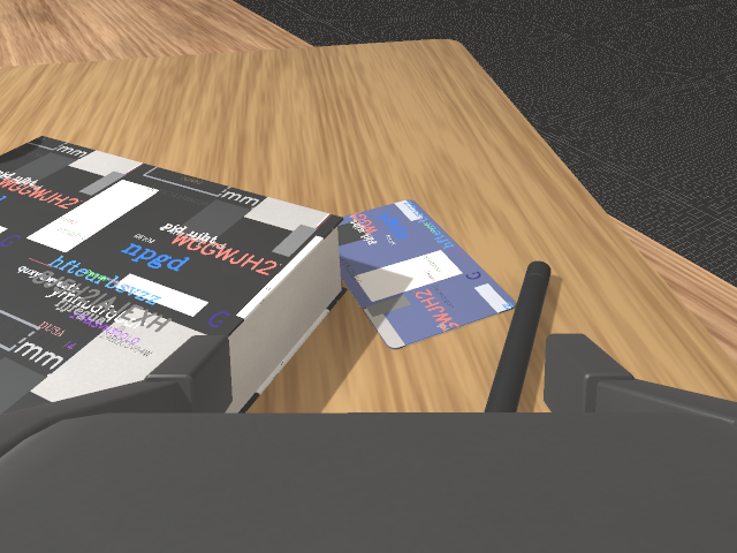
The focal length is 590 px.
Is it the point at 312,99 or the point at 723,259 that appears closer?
the point at 312,99

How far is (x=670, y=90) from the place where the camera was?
6.698ft

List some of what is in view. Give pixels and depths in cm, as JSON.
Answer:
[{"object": "book", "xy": [85, 285], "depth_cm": 18.4}, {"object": "card", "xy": [412, 274], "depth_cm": 23.8}, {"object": "pen", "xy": [519, 341], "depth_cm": 19.5}]

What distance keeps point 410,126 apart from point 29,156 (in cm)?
19.9

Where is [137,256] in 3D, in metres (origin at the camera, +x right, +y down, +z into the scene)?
(-0.076, -0.007, 0.195)

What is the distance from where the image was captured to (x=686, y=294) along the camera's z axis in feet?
0.75

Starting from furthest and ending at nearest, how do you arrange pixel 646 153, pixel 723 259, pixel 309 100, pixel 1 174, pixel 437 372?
1. pixel 646 153
2. pixel 723 259
3. pixel 309 100
4. pixel 1 174
5. pixel 437 372

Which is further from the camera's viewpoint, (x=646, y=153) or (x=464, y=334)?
(x=646, y=153)

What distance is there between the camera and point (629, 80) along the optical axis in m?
2.12

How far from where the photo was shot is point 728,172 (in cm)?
159.0

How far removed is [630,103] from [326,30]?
4.507 feet

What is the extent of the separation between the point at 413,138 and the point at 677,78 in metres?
2.19

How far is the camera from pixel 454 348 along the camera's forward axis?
0.677ft

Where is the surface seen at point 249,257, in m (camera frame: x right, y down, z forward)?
(-0.039, -0.006, 0.193)

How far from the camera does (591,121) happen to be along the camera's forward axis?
1856 mm

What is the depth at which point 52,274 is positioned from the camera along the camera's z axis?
18.8 cm

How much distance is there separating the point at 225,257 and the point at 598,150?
170.8 cm

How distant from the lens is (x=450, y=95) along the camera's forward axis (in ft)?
1.26
